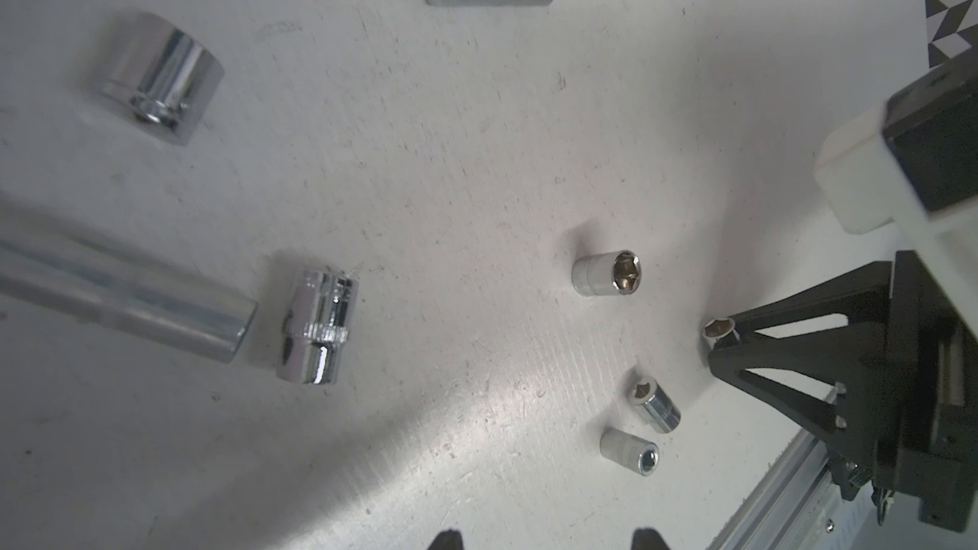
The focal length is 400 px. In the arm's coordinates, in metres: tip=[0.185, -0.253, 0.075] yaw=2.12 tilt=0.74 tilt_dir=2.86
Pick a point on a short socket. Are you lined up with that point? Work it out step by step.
Short socket: at (607, 274)
Going straight down, the gripper lands at: (432, 459)
Offset right in the picture ≈ 0.060 m
Offset up in the picture ≈ 0.061 m
Picture right, in the arm's axes = (cos(yaw), sin(yaw)) = (cos(2.12), sin(2.12)) = (-0.522, 0.853)
Picture up, in the arm's axes = (-sin(yaw), cos(yaw)) = (-0.853, -0.522)
Move = offset right × picture right + offset up × picture up = 0.060 × (-0.522, 0.853) + 0.061 × (-0.853, -0.522) = (-0.083, 0.019) m
Target = tip + move = (0.185, -0.253) + (-0.083, 0.019) = (0.102, -0.234) m
Length of the move = √((-0.083)² + 0.019²) = 0.085 m
Lined up (within 0.02 m)? 0.085 ≥ 0.02, so no
